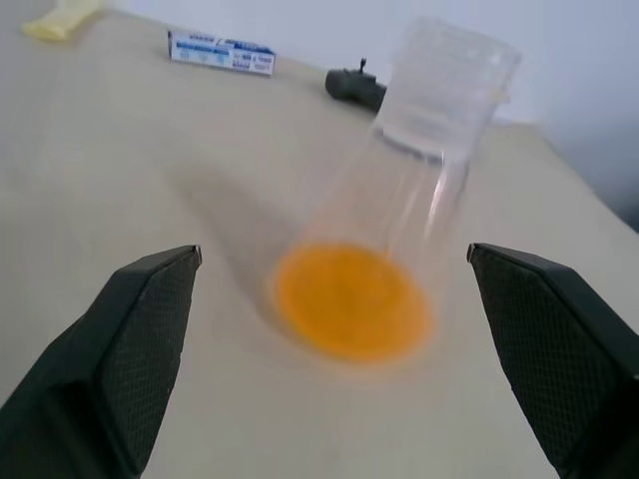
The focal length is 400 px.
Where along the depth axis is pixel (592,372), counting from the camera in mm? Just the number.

60

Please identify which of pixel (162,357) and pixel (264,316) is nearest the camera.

pixel (162,357)

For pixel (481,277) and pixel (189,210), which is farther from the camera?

pixel (189,210)

